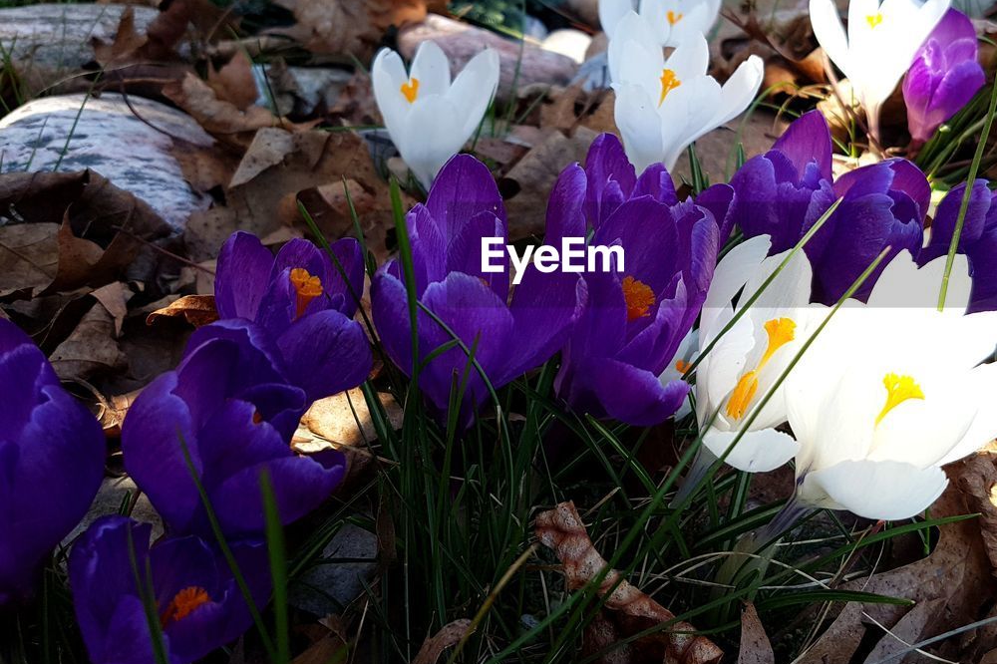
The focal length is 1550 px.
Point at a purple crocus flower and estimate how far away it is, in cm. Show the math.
Position in the image: (468, 295)
Edges: (450, 163), (470, 421)
Apparent span = sqrt((470 - 450)^2 + (421 - 163)^2) = 259 px
Actual span ≈ 5.2 cm
Depth = focal length * actual span / apparent span = 1550 * 5.2 / 259 = 31.1 cm
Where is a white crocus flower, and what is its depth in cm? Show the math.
Position in the image: (901, 392)
Edges: (815, 504), (967, 270)
Apparent span = sqrt((967 - 815)^2 + (504 - 270)^2) = 279 px
Actual span ≈ 5.5 cm
Depth = focal length * actual span / apparent span = 1550 * 5.5 / 279 = 30.6 cm
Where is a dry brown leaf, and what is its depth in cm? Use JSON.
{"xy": [350, 2], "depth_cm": 56.5}
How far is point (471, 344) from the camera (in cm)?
30.9
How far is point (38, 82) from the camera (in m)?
0.50
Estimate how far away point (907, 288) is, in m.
0.32
